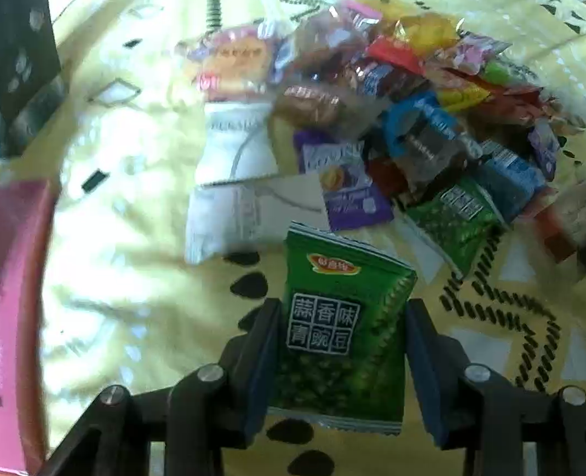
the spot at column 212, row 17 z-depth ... 0.331 meters
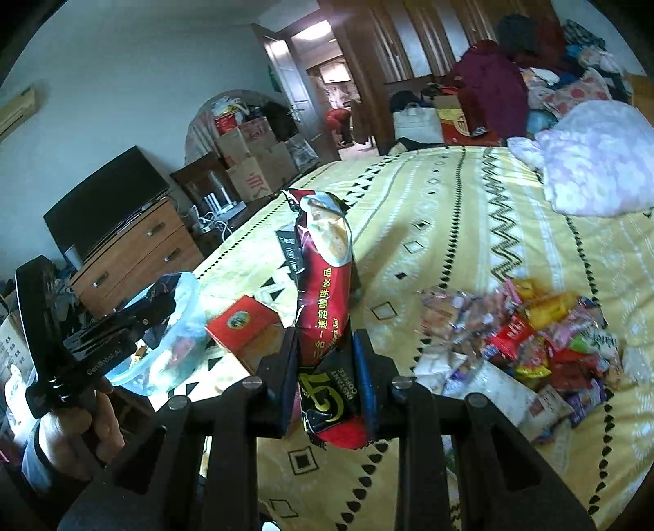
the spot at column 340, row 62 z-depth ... 3.754 meters
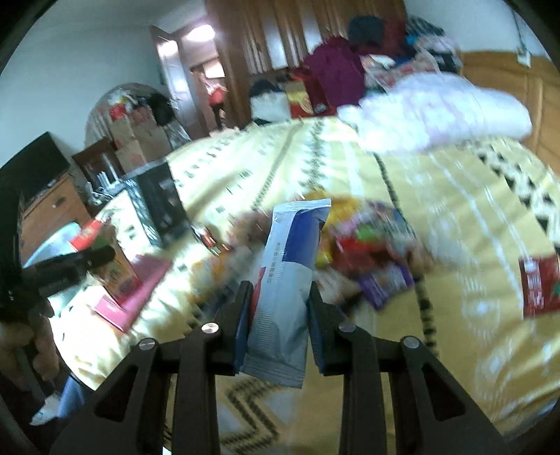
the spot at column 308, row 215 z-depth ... 0.129 meters
